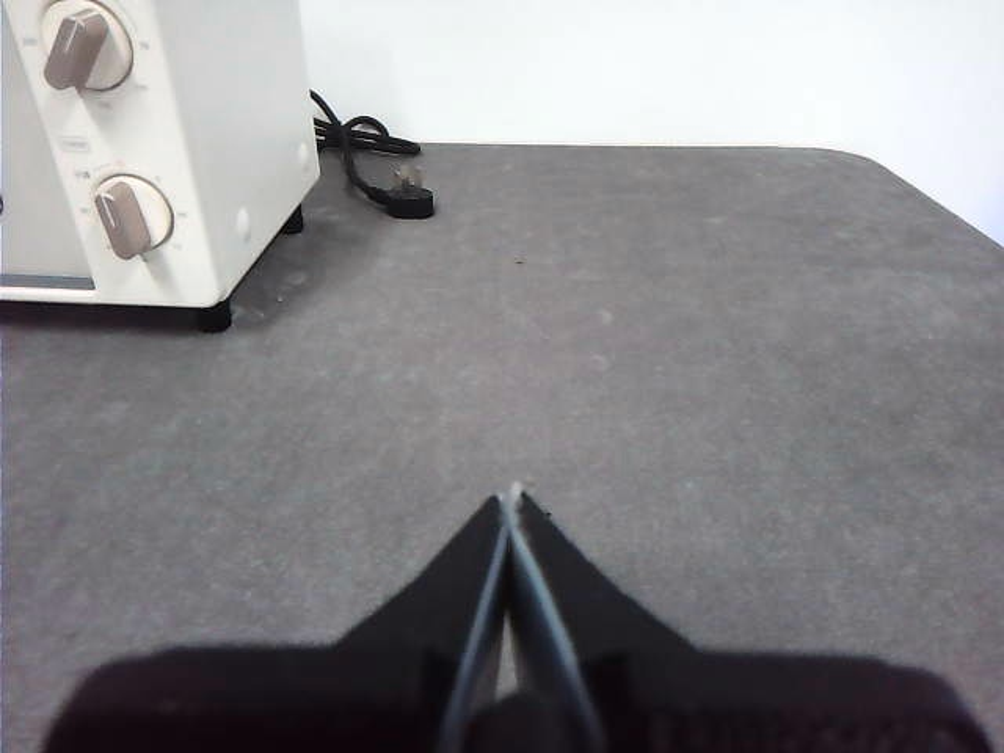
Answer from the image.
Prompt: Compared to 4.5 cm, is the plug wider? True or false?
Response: false

